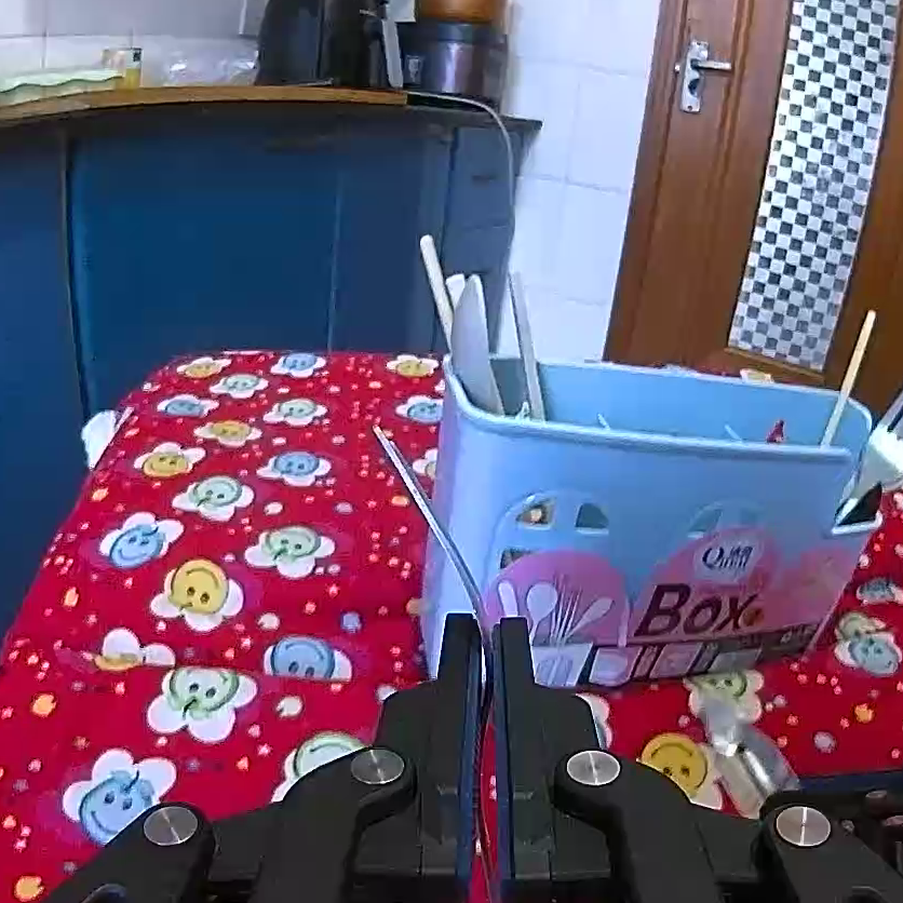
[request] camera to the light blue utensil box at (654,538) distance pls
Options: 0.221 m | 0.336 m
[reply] 0.221 m
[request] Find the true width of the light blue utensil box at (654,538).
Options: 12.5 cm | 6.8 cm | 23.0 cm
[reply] 12.5 cm
